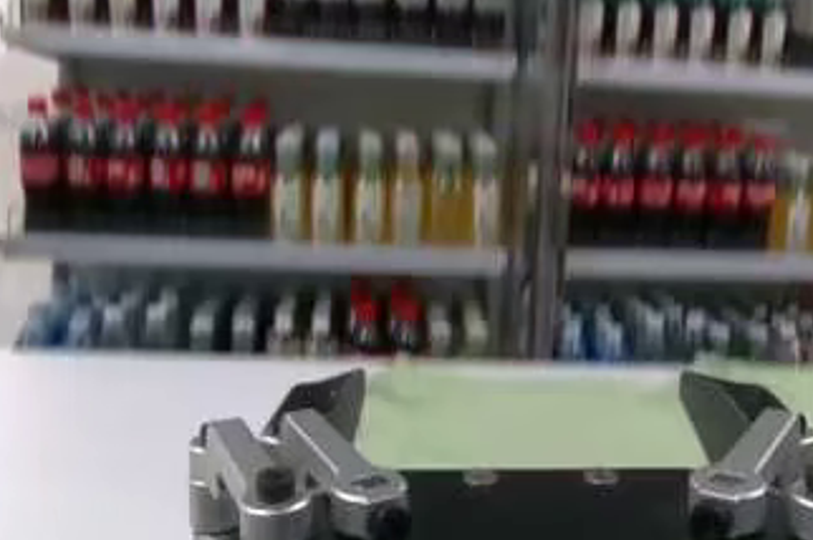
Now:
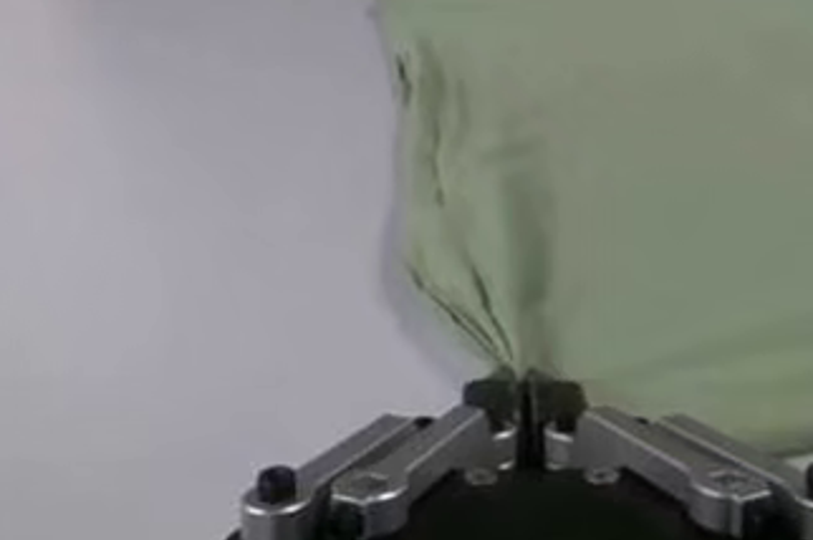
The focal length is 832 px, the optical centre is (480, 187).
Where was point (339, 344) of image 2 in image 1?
out of view
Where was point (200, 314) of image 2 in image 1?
out of view
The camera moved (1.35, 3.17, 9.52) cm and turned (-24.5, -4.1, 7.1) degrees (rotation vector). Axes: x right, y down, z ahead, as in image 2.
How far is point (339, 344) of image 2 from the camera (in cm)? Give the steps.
Same point in image 1: out of view, so can't triangulate
Depth ≈ 27.2 cm
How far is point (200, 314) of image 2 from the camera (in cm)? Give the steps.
Same point in image 1: out of view, so can't triangulate
Depth ≈ 28.8 cm
